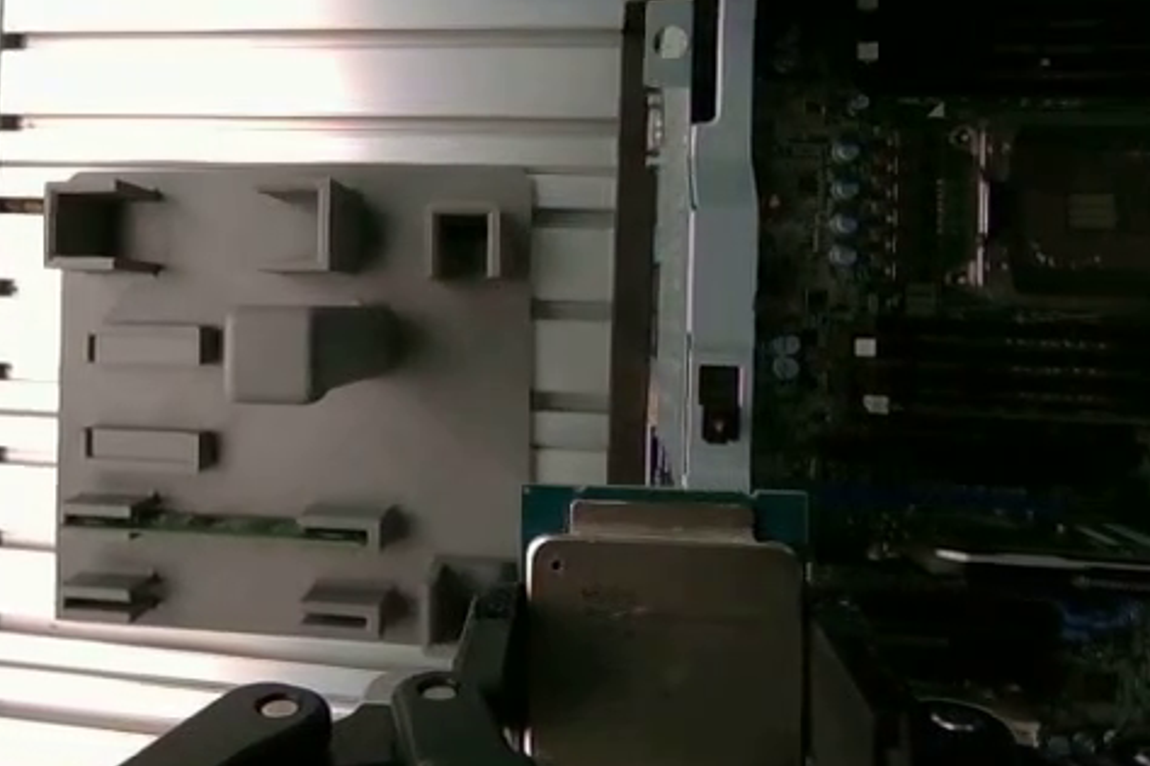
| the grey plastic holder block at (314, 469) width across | 21.3 cm |
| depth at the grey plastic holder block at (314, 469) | 42.1 cm |
